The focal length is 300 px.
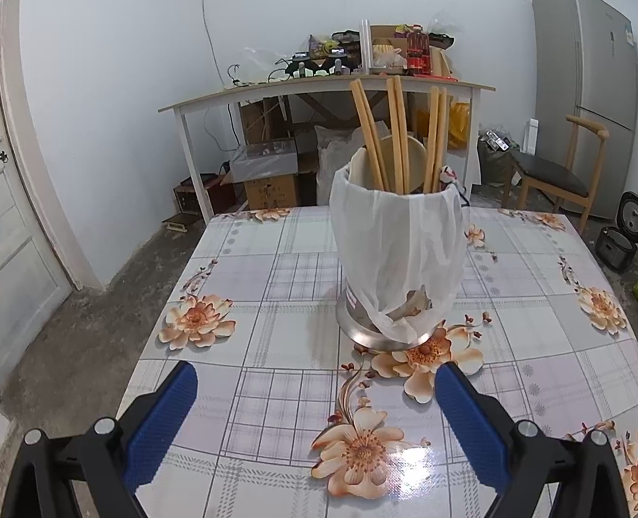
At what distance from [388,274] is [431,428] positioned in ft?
0.461

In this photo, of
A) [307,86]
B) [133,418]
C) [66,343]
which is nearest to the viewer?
[133,418]

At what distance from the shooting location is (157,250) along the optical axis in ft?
4.789

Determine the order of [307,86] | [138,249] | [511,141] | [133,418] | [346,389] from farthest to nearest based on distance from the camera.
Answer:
[511,141] > [138,249] > [307,86] > [346,389] > [133,418]

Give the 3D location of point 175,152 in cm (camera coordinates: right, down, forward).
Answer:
(-95.2, -73.3, 172.3)

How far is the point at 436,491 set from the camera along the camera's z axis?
0.163 m

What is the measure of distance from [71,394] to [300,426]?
1.088 m

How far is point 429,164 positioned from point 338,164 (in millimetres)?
1176

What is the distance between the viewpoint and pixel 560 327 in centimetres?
27.4

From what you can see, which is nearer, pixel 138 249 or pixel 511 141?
pixel 138 249

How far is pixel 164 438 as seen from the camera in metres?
0.070

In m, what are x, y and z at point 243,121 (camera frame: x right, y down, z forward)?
(-0.452, -0.844, 1.621)

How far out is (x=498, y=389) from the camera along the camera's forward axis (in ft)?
0.750

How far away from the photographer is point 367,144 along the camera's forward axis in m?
0.248

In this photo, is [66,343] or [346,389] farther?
[66,343]

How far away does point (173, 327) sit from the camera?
339 mm

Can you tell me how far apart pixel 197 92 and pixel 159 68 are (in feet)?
1.464

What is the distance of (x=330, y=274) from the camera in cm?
39.5

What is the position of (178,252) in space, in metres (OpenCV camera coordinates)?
(-0.727, -0.043, 1.412)

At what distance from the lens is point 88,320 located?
103.9 centimetres

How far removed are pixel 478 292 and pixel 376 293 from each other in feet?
0.619

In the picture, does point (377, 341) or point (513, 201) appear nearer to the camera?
point (377, 341)

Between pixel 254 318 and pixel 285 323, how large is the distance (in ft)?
0.135
